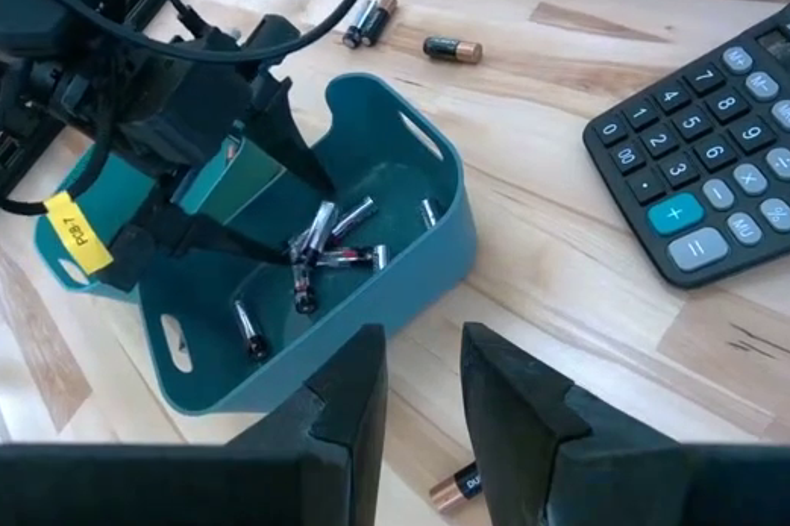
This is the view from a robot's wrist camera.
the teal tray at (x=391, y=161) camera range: 35.3 centimeters
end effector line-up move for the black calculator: 16.3 centimeters right / 2.4 centimeters up
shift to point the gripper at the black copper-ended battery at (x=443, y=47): 4.4 centimeters right / 7.9 centimeters up
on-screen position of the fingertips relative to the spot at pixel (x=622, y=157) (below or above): below
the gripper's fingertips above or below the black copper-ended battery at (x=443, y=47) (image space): below
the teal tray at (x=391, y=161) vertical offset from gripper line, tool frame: 0.1 centimeters up
